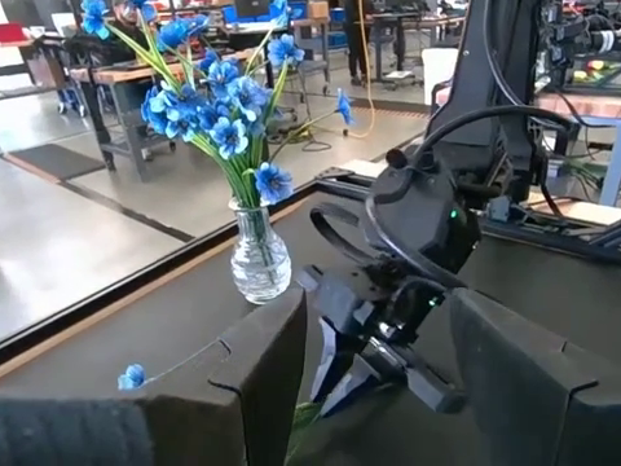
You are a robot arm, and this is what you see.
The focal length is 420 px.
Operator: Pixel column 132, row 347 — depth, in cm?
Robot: About 49.8 centimeters
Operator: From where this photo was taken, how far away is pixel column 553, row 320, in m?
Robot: About 0.456 meters
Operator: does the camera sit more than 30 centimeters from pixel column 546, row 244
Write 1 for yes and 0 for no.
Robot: 1
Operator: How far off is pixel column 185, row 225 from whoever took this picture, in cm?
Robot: About 298.4 centimeters
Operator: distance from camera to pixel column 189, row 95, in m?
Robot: About 0.399 meters
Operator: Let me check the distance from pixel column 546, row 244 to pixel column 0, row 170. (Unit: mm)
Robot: About 5097 millimeters
